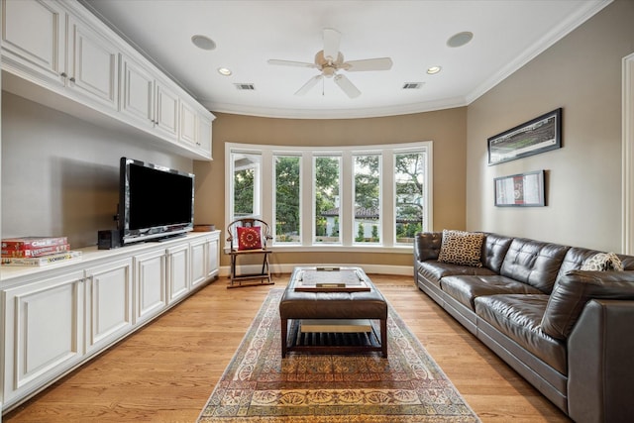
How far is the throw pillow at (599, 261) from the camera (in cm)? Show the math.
Edges: (580, 266), (623, 266)
Physical size ~ 29.3 cm
Size in the image = 623 - 580 = 43 px
Focal length ~ 260 px
Depth = focal length * physical size / size in the image = 260 * 29.3 / 43 = 177.2 cm
